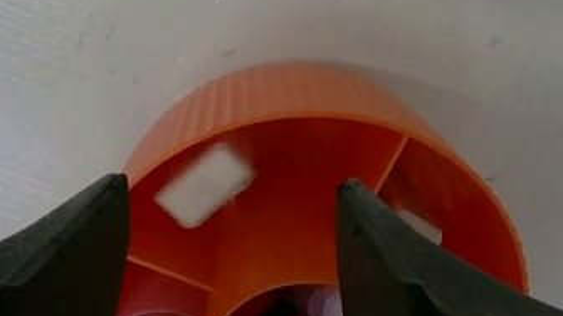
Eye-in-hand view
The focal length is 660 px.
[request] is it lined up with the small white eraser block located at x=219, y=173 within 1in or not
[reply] no
